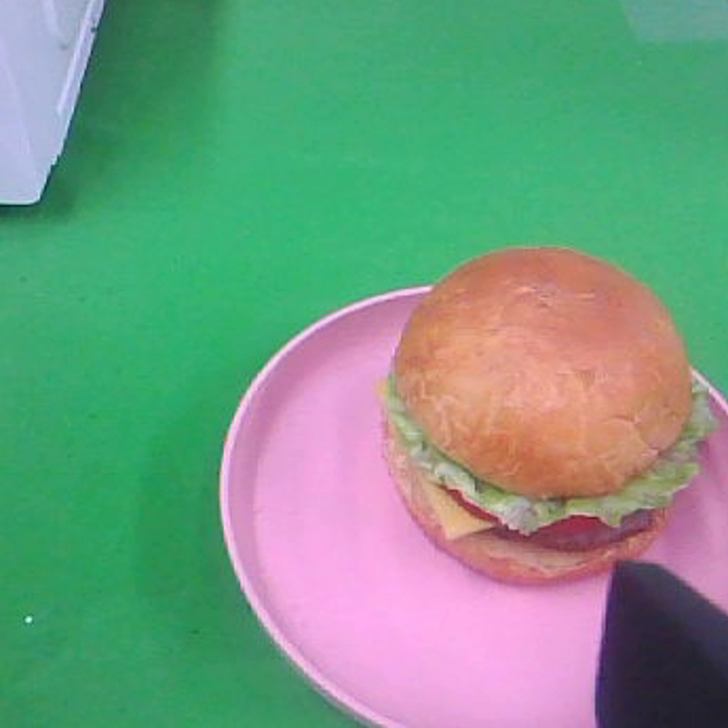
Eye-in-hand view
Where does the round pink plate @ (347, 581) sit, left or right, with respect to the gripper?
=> My answer: right.
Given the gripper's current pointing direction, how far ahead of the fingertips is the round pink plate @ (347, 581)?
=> Approx. 0.227 meters.
